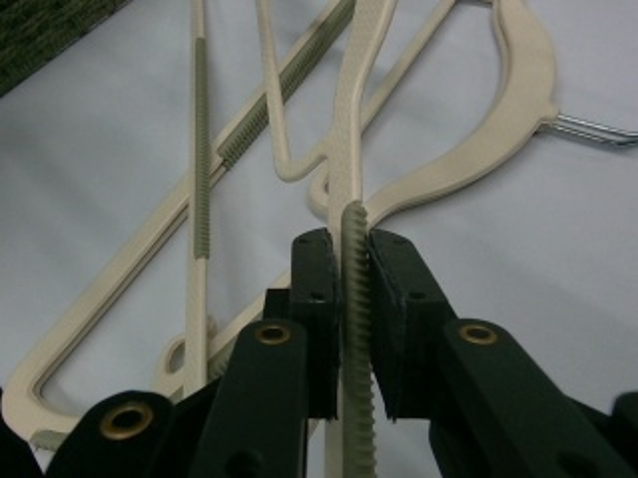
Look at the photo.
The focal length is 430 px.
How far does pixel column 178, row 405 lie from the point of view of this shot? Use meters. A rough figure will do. The estimated depth of pixel column 178, row 405 from the camera is 0.06 m.
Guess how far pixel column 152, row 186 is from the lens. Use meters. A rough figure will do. The camera is separated from pixel column 152, row 186 by 0.21 m.
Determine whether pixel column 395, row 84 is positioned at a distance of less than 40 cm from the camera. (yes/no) Yes
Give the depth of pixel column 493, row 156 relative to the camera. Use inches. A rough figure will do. The distance between the lens and pixel column 493, row 156 is 7 in.
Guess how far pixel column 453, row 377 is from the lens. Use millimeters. The distance between the lens and pixel column 453, row 377 is 64 mm.
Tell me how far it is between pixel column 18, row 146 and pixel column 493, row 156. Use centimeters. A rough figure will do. The distance from pixel column 18, row 146 to pixel column 493, row 156 is 26 cm.
